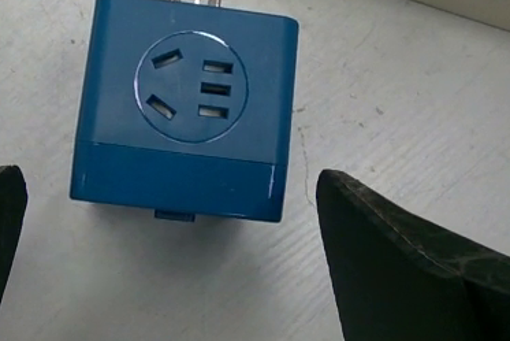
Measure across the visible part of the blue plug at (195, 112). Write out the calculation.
True size: about 5.8 cm
Edges: (82, 98), (289, 124)
Size in the image = sqrt((289 - 82)^2 + (124 - 98)^2) = 209 px
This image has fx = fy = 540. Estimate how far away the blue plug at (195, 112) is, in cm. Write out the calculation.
Distance = focal length * true size / size in the image = 540 * 5.8 / 209 = 15.0 cm
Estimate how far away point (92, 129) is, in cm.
14.4
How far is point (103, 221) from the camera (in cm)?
19.8
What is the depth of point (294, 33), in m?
0.155
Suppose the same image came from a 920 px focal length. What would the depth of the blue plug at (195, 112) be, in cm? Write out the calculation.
Distance = focal length * true size / size in the image = 920 * 5.8 / 209 = 25.5 cm
